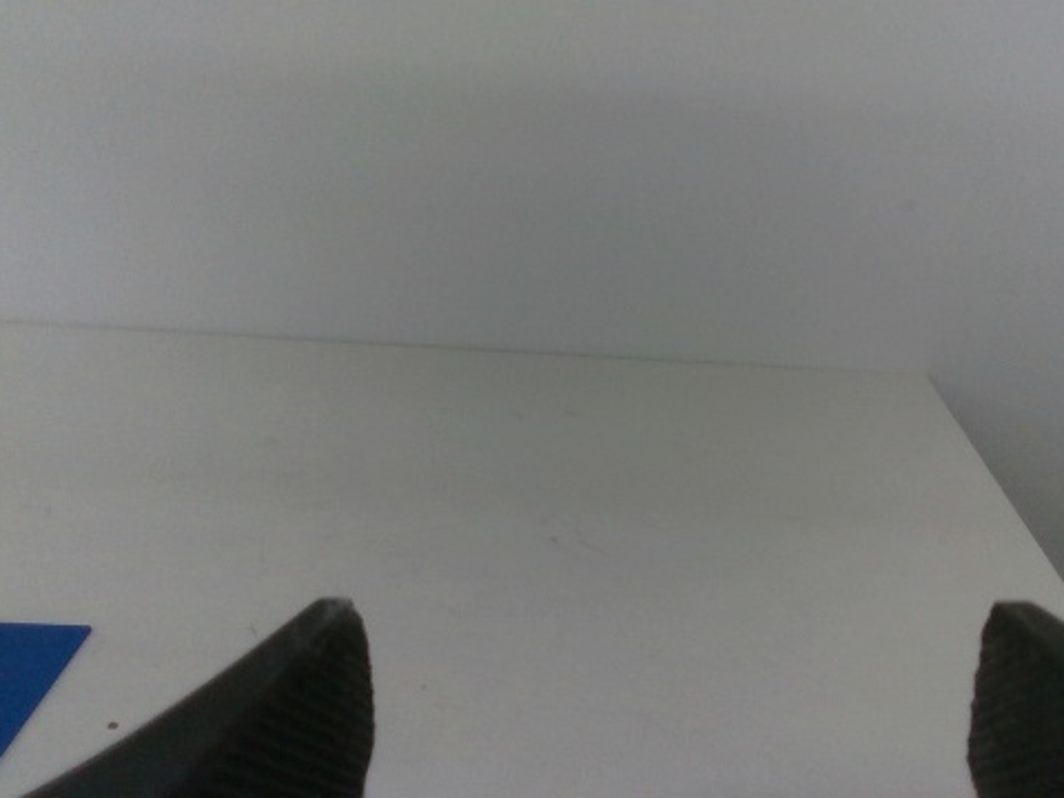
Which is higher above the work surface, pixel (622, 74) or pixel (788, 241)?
pixel (622, 74)
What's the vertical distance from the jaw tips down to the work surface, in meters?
0.182 m
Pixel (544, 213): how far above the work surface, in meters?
0.094 m
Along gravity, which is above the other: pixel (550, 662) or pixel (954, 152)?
pixel (954, 152)
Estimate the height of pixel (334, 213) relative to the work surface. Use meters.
0.085 m
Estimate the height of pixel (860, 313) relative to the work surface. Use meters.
0.041 m
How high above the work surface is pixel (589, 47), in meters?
0.197 m
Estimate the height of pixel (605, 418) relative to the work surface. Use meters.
0.000 m
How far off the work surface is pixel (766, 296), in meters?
0.048 m
